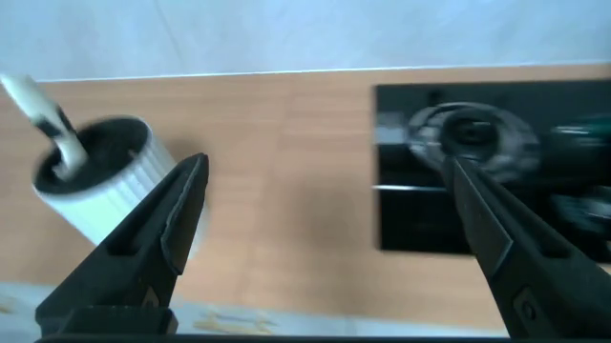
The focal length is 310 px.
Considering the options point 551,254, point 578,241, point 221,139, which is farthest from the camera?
point 221,139

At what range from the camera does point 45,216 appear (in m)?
0.584

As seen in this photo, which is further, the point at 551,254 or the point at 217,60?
the point at 217,60

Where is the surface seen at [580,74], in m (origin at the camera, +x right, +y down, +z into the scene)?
(0.566, -0.194, 0.626)

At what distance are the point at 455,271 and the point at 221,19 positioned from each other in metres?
0.687

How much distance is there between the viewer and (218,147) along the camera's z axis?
0.635m

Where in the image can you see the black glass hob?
[419, 210]

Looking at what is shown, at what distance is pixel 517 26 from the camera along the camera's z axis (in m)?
0.636

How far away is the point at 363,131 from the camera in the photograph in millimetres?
609

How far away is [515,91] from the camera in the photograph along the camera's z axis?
61.4 cm

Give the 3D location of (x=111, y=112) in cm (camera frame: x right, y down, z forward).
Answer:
(-47.7, -14.1, 76.5)

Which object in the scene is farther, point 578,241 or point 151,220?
point 578,241

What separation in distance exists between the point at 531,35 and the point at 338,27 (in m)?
0.408

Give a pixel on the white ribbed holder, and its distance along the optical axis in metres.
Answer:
(105,206), 0.360 metres

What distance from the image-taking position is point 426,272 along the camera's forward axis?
42.8 cm

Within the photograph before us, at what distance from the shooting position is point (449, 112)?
597mm

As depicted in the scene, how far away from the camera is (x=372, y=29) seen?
2.224 ft

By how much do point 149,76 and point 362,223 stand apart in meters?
0.726

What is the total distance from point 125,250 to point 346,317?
1.259ft
